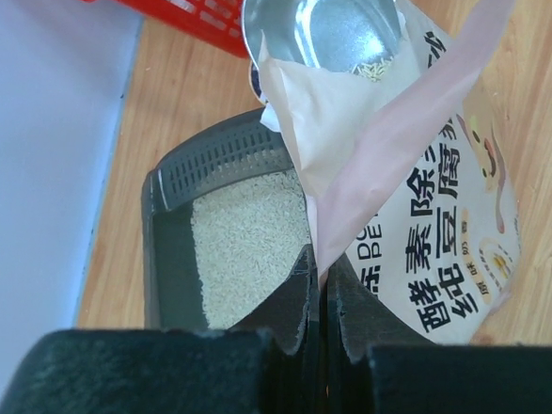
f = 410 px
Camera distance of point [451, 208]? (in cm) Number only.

20.9

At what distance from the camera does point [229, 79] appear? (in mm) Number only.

560

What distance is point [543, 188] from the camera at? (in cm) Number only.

34.0

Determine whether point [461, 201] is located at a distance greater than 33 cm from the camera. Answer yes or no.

no

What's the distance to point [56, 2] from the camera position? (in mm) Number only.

608

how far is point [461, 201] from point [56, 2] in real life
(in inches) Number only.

24.9

